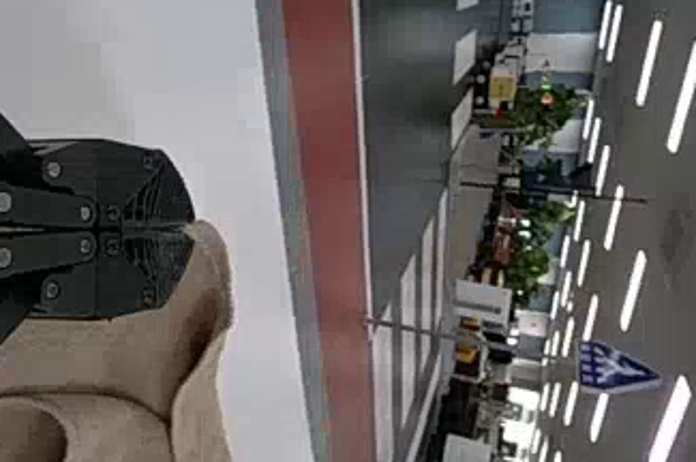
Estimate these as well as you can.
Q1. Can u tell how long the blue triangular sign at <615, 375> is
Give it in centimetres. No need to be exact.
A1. About 46 cm, I think.

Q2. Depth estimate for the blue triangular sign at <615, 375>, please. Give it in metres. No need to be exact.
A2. The camera is 2.94 m from the blue triangular sign at <615, 375>.

